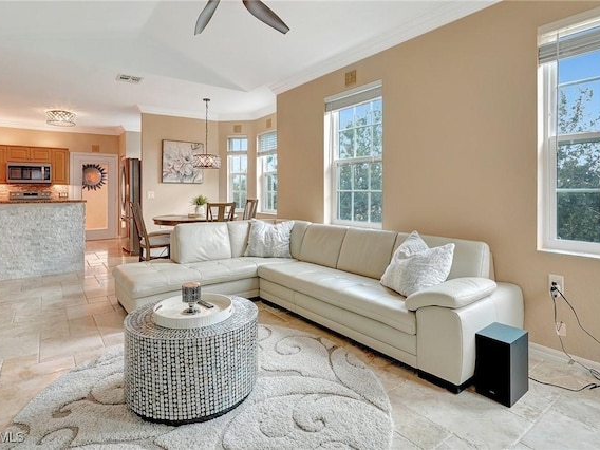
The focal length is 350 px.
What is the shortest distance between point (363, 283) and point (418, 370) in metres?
0.86

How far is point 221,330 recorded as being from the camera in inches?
71.6

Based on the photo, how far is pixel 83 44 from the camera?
4.25 metres

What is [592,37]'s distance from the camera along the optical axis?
7.86 ft

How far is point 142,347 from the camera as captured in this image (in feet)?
5.63

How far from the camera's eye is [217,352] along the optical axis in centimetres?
176

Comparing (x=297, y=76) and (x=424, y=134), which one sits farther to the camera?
(x=297, y=76)

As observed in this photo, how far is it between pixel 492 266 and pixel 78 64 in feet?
16.8

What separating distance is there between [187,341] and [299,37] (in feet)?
11.4

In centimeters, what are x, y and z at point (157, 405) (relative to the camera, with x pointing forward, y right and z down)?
(172, -70, 88)

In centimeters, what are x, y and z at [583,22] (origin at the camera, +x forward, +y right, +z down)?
(242, 188, -134)

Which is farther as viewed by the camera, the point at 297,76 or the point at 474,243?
the point at 297,76

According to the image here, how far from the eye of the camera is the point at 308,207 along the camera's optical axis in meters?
4.81

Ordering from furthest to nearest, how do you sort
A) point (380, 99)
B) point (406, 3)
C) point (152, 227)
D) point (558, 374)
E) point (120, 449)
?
1. point (152, 227)
2. point (380, 99)
3. point (406, 3)
4. point (558, 374)
5. point (120, 449)

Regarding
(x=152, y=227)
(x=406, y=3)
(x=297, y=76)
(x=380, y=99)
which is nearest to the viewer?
(x=406, y=3)

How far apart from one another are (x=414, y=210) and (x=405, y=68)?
1.41 metres

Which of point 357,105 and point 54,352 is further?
point 357,105

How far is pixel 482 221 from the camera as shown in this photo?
117 inches

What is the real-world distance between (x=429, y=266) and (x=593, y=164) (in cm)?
129

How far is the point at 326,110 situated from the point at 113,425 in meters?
3.88

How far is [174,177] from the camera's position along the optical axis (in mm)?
6858

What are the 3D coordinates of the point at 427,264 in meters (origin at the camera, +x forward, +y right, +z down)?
(2.57, 0.91, 0.28)

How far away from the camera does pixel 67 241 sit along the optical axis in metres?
5.28
